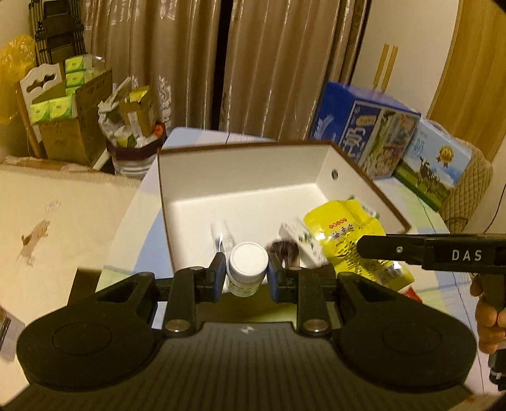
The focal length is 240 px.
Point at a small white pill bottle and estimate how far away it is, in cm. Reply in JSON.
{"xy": [248, 260], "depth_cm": 12.9}
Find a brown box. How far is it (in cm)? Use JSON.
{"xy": [139, 114], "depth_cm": 90.3}
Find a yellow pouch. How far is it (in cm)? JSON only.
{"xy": [338, 224], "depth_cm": 19.6}
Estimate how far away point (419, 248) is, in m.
0.119
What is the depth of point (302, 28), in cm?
111.5
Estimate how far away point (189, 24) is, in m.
1.090
